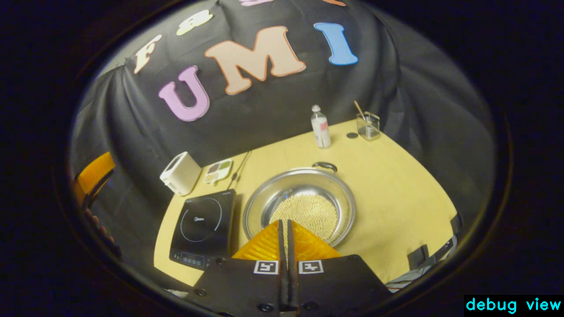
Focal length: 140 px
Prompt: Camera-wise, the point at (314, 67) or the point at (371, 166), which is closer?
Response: the point at (371, 166)

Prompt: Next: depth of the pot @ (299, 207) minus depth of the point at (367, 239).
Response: 13.5cm

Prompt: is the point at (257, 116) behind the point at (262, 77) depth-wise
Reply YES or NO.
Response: YES

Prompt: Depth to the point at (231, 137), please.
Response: 65.2cm

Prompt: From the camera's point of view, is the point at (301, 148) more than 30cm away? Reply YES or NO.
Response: YES

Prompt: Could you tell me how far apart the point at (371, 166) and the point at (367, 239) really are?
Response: 26.7cm

